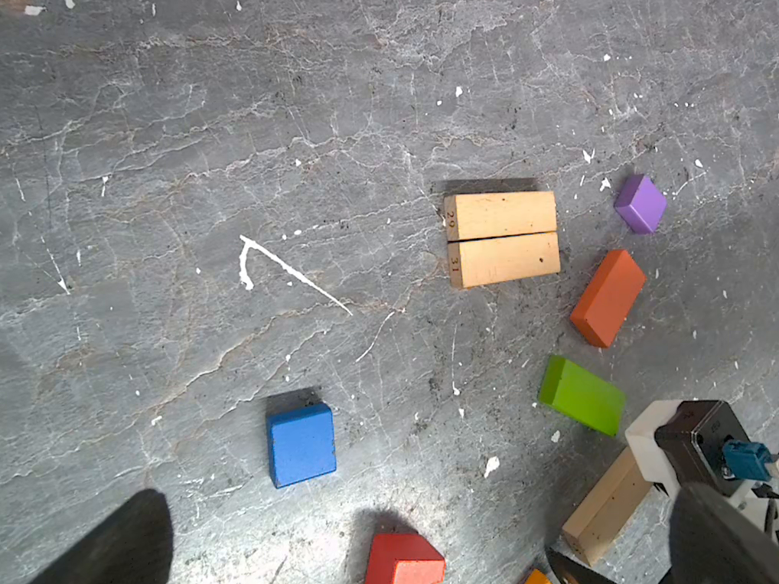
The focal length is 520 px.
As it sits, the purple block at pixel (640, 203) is 1.5cm tall.
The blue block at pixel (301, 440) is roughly 3.1cm across.
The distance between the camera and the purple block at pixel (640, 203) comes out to 37.1cm.
